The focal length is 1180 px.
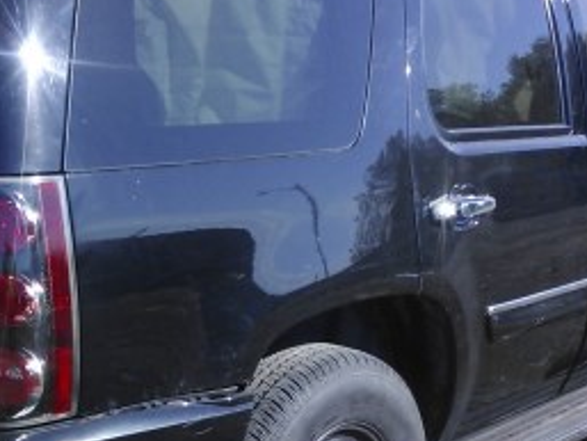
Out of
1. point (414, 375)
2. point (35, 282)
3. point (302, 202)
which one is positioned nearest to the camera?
point (35, 282)

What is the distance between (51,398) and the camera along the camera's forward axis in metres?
2.50

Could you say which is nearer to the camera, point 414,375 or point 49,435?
point 49,435

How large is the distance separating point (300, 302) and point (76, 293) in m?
0.66

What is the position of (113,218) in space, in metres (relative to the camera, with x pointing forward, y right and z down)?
(2.56, -0.39, 0.00)

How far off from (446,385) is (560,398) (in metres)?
0.93

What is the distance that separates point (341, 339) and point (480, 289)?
0.48 metres

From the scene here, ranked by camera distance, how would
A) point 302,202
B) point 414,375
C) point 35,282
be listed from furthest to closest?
point 414,375, point 302,202, point 35,282

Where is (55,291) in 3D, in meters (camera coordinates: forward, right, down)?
(2.47, -0.50, 0.15)

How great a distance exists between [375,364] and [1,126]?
1308 mm

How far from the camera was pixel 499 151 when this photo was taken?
12.1 feet

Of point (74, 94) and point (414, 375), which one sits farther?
point (414, 375)

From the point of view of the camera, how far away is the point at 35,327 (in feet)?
8.06

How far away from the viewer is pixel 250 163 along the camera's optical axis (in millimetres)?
2865

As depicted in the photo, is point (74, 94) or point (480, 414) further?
point (480, 414)

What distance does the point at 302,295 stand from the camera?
9.68 feet

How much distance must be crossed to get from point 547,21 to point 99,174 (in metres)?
2.13

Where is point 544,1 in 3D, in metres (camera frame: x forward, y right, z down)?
(4.17, 0.86, -0.75)

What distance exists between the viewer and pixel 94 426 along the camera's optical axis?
2.55 meters

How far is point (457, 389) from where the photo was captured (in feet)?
12.0

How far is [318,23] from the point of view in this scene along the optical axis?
3.21m

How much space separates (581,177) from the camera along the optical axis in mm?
4029

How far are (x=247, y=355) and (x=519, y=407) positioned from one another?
1633mm
